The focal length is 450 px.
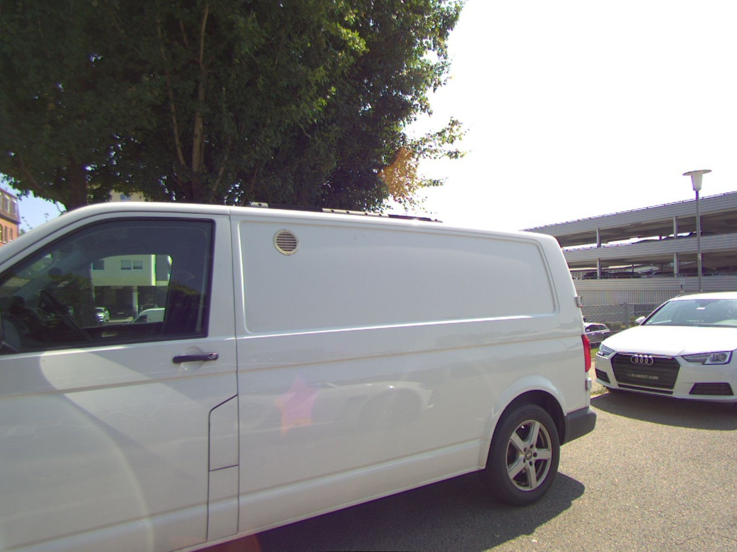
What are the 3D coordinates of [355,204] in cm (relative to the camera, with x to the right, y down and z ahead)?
(-23, -118, 782)

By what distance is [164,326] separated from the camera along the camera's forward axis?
3.66 meters

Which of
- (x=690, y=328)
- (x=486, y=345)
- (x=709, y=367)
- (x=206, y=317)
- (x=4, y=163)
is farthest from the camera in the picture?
(x=690, y=328)

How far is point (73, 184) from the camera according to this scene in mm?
5237

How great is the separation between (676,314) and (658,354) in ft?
8.06

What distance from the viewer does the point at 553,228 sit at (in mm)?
52090

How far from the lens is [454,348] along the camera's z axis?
118 inches

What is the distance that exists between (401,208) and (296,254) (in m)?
5.54

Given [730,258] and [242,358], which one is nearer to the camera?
[242,358]

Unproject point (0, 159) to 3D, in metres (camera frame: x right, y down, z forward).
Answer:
(-3.81, -1.16, 4.72)

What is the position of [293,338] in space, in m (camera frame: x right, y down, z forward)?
(-0.41, 0.33, 2.46)

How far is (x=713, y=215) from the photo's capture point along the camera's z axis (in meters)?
39.7

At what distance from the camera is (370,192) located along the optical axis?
299 inches

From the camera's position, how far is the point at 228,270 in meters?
2.39

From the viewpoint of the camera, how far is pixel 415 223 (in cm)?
785

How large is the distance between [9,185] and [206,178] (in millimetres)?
2328

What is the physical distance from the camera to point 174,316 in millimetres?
3608

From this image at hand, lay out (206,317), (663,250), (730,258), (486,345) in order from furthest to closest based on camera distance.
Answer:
(730,258) → (663,250) → (486,345) → (206,317)

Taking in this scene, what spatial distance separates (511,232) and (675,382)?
5568 centimetres

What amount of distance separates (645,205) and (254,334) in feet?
156

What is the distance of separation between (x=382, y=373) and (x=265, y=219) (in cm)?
447

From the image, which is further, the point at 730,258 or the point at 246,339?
the point at 730,258

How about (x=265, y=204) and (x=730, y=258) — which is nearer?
(x=265, y=204)
